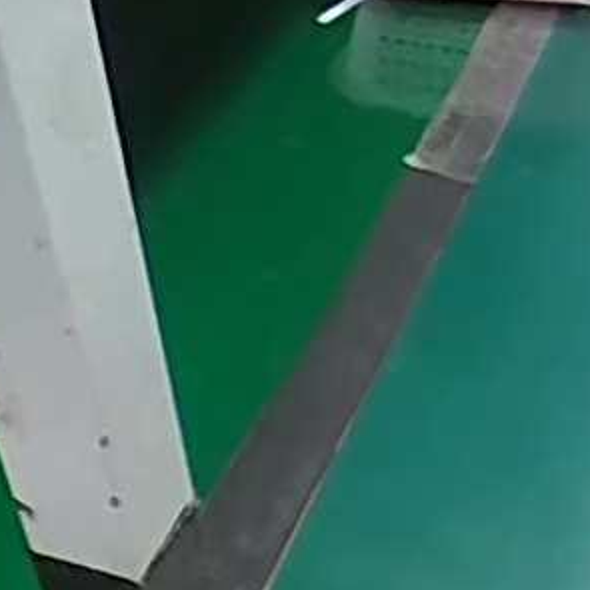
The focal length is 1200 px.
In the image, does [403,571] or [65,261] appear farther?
[403,571]

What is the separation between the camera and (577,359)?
58.9cm

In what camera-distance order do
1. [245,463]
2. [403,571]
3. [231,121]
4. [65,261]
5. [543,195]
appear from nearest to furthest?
[65,261] → [403,571] → [245,463] → [543,195] → [231,121]

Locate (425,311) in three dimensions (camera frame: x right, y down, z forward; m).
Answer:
(0.067, 0.008, 0.621)

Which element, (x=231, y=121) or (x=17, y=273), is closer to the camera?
(x=17, y=273)

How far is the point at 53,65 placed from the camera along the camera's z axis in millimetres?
293

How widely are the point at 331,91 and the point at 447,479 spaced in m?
0.531

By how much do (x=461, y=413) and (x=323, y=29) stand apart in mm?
475

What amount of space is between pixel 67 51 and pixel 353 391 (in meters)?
0.321

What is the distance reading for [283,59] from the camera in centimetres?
99.8

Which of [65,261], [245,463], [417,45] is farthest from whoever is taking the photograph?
[417,45]

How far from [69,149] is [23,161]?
0.016 m

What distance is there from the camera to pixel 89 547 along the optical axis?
385mm

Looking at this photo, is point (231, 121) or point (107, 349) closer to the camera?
point (107, 349)

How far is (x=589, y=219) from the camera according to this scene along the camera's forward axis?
2.364 ft

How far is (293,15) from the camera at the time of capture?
3.169 ft

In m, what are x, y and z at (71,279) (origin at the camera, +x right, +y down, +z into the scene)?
(-0.058, -0.004, 0.315)

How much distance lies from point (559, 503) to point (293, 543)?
11.8 cm

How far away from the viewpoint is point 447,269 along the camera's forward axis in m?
0.654

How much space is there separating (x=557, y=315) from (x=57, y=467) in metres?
0.329

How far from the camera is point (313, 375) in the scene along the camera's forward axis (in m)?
0.609

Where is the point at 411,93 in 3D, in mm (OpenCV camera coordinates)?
(96, -167, 981)

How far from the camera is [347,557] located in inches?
20.12
